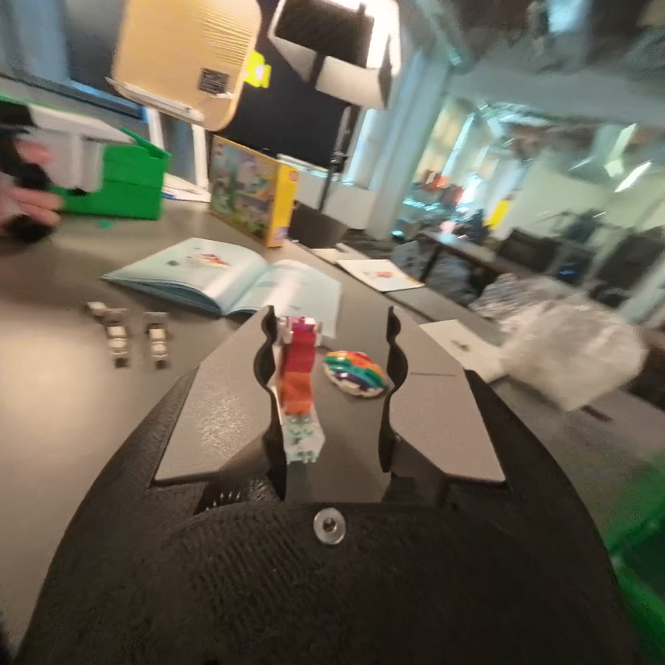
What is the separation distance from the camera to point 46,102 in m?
1.950

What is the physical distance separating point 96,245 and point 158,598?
0.417 metres

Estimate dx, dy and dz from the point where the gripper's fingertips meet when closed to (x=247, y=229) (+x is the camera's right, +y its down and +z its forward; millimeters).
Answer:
(-165, -187, 388)

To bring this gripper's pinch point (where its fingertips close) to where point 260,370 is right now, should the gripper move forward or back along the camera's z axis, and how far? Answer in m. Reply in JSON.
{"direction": "back", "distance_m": 0.057}

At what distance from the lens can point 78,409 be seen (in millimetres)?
167

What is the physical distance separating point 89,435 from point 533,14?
16.362 feet

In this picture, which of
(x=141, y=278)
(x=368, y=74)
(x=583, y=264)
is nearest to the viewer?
(x=141, y=278)

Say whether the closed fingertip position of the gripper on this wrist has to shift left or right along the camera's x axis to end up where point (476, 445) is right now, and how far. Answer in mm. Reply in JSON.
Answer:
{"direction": "right", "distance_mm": 36}

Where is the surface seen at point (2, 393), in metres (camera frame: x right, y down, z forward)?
(-0.191, 0.035, 0.162)

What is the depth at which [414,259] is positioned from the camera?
2.436m

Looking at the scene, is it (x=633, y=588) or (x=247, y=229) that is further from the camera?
(x=247, y=229)

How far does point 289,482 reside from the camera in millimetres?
169

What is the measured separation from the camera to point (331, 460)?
19.0 cm

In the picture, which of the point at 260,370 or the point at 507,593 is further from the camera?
the point at 260,370

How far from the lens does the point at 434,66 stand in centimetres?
432.6

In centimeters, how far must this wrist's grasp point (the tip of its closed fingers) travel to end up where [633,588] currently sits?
18.4

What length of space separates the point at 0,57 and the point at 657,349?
423.3cm

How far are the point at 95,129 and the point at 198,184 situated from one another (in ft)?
1.526

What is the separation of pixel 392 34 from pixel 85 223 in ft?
1.997

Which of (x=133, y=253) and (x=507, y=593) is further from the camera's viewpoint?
(x=133, y=253)

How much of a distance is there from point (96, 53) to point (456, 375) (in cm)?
176.9

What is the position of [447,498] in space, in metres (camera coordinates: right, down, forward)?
(0.026, 0.037, 0.062)

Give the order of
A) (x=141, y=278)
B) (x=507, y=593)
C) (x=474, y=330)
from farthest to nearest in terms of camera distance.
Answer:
(x=474, y=330)
(x=141, y=278)
(x=507, y=593)

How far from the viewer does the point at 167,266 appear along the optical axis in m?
0.317

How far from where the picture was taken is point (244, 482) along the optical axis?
67 millimetres

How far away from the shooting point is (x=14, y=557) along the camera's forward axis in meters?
0.111

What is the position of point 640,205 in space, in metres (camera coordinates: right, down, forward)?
(4.685, -1.933, 4.238)
